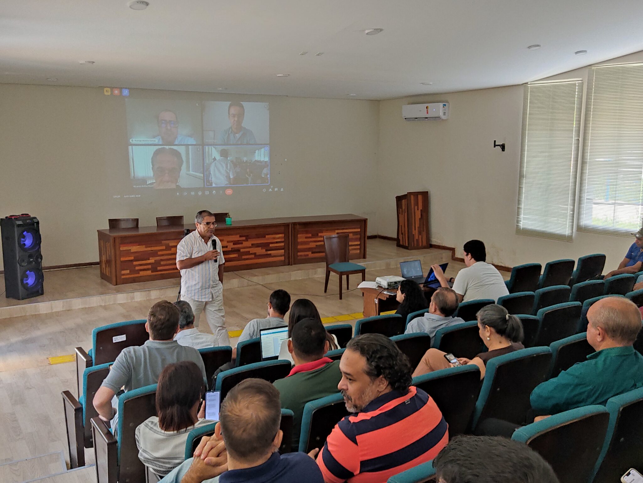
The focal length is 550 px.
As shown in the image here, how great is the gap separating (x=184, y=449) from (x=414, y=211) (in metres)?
9.32

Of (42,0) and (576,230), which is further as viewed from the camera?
(576,230)

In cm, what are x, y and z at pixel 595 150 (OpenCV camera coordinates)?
(403, -134, 805)

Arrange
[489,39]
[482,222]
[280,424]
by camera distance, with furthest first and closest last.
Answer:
1. [482,222]
2. [489,39]
3. [280,424]

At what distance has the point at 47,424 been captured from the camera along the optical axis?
13.8 ft

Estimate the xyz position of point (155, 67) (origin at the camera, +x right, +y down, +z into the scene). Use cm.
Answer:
(-215, -224, 706)

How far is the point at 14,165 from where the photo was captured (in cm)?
880

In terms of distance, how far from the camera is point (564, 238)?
8.66 meters

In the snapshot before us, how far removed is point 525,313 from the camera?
14.9 ft

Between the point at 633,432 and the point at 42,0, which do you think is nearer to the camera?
the point at 633,432

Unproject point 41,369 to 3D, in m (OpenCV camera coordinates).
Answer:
(-2.73, 1.24, 5.32)

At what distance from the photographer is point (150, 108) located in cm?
977

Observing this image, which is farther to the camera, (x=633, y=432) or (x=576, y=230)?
(x=576, y=230)

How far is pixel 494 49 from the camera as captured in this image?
6254 mm

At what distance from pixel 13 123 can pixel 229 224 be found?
12.3 feet

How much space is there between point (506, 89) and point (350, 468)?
8872 mm

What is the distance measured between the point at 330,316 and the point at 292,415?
194 inches

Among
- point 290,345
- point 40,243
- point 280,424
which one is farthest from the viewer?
point 40,243

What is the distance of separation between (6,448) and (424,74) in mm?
6850

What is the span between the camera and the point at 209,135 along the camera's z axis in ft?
34.2

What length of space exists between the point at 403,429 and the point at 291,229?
313 inches

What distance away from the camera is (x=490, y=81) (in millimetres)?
8898

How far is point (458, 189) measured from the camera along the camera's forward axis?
10.6 m
